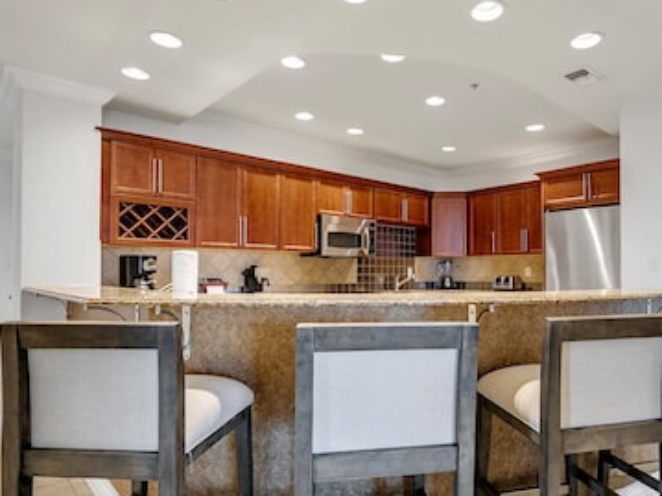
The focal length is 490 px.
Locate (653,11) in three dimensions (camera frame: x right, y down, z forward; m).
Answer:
(1.50, -1.09, 2.11)

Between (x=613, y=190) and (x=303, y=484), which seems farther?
(x=613, y=190)

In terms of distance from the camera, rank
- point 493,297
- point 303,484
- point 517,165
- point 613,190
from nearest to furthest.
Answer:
1. point 303,484
2. point 493,297
3. point 613,190
4. point 517,165

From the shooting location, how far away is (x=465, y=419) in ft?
3.84

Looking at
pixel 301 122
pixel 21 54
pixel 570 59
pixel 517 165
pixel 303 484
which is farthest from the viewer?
pixel 517 165

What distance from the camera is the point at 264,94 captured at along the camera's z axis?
392cm

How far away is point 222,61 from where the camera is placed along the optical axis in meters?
3.02

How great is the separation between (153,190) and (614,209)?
12.0 ft

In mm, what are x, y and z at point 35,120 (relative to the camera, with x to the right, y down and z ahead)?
(-1848, -806, 3455)

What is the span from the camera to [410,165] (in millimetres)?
5914

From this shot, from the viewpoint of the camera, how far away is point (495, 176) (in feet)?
19.0

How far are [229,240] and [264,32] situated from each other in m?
2.06

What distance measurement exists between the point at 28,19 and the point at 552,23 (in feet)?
8.54

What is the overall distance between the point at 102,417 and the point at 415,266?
17.3 ft

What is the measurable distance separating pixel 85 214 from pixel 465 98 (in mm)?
2882

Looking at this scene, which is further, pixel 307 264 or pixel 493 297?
pixel 307 264

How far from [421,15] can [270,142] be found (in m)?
2.76

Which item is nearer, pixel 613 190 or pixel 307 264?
pixel 613 190

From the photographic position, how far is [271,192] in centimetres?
461

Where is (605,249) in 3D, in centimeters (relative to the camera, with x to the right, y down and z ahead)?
(229, 2, 378)

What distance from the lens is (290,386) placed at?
70.0 inches

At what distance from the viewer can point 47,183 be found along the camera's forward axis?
11.4 feet

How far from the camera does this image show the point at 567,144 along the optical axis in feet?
15.9
